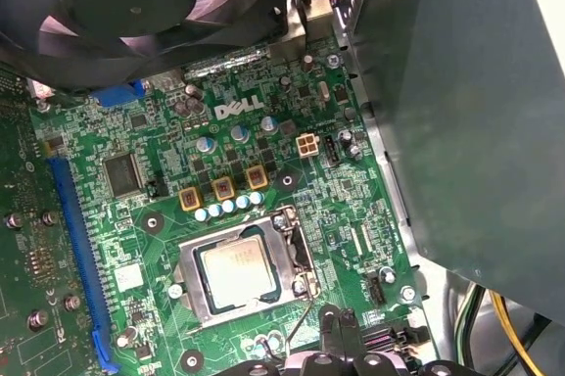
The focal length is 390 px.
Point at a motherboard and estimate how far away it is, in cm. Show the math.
Pixel: (225, 202)
Edges: (76, 260), (379, 171)
Size in the image = sqrt((379 - 76)^2 + (260 - 171)^2) = 316 px
True size: about 16.1 cm
Distance from the camera = focal length * true size / size in the image = 390 * 16.1 / 316 = 19.9 cm
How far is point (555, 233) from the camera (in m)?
0.089
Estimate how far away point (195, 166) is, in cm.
20.7
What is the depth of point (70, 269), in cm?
18.4
